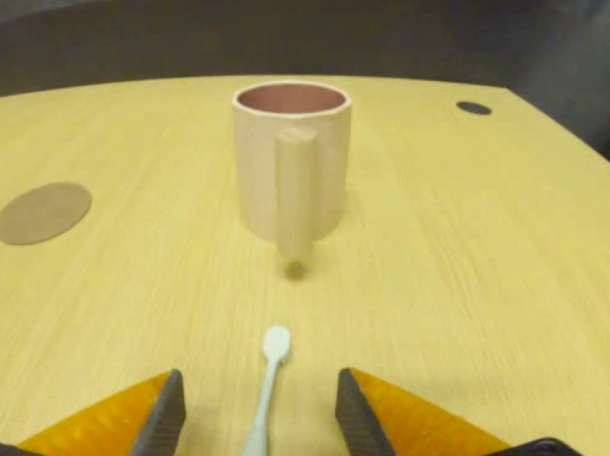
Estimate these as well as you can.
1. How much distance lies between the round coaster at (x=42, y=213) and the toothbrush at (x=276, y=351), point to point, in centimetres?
26.1
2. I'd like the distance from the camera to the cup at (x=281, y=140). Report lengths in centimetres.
21.2
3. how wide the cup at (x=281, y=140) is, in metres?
0.075
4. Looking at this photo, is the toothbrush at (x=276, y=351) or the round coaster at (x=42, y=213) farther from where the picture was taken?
round coaster
